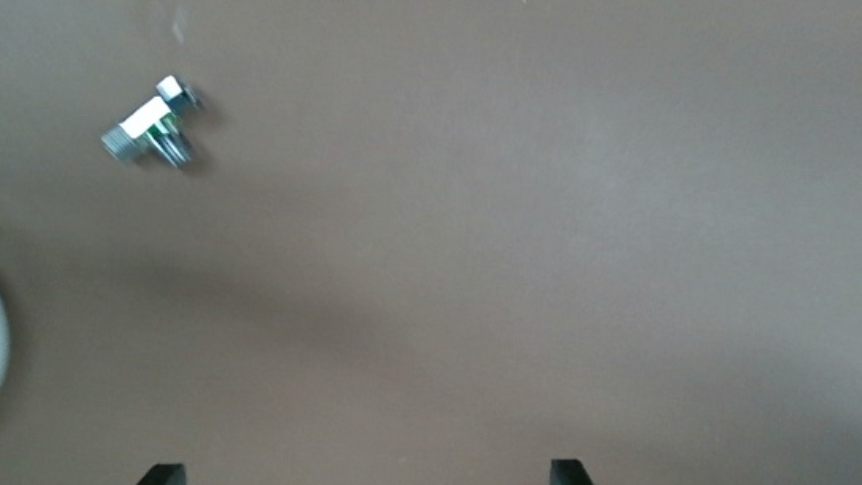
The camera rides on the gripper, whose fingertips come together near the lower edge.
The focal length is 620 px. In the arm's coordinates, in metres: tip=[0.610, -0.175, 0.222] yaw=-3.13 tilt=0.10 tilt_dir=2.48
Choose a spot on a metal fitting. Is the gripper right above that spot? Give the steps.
Metal fitting: pixel (149, 126)
Where the gripper would land: (367, 287)
Gap right in the picture ≈ -0.123 m
Gap up in the picture ≈ 0.102 m
Picture right, in the arm's axes = (cos(yaw), sin(yaw)) = (cos(-3.13), sin(-3.13)) = (-1.000, -0.012)
Picture up, in the arm's axes = (-sin(yaw), cos(yaw)) = (0.012, -1.000)
Move = gap right · picture right + gap up · picture up = -0.123 · (-1.000, -0.012) + 0.102 · (0.012, -1.000) = (0.124, -0.101) m
Goal = tip + move = (0.610, -0.175) + (0.124, -0.101) = (0.734, -0.276) m
Length of the move = √(0.124² + (-0.101)²) = 0.160 m
Lined up (within 0.02 m)? 0.160 ≥ 0.02, so no
